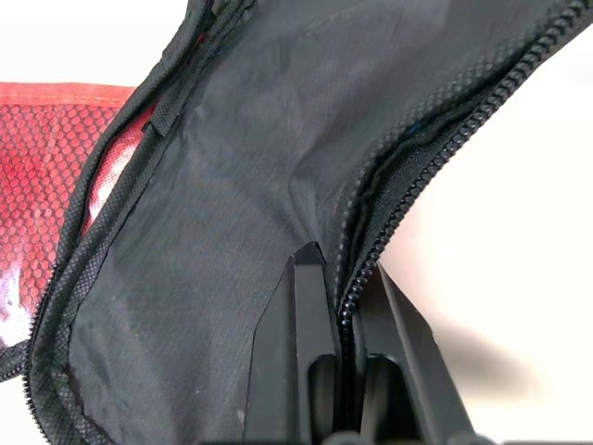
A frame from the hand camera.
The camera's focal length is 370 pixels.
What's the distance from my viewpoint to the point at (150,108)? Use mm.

Approx. 145 millimetres

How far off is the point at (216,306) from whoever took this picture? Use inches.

Approx. 4.4 inches

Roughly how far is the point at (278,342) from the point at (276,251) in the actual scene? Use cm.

Approx. 5.2 centimetres

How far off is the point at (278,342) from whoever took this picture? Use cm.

Approx. 6.1 centimetres

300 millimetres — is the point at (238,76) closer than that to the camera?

Yes

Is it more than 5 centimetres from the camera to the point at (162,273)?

Yes

